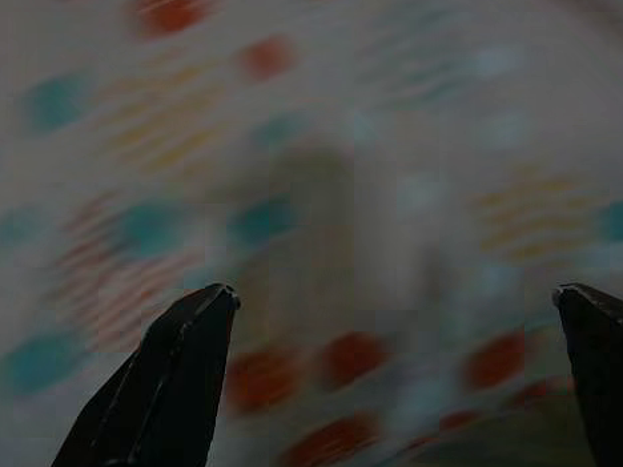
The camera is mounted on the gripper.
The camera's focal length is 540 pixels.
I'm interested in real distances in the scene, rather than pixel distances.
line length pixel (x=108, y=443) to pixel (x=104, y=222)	19.2 cm
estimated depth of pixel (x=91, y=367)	24.2 cm
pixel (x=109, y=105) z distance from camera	25.2 cm
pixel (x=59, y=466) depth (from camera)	6.8 cm
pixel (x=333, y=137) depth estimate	25.0 cm
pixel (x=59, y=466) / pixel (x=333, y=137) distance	20.0 cm
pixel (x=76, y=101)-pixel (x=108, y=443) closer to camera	pixel (x=108, y=443)
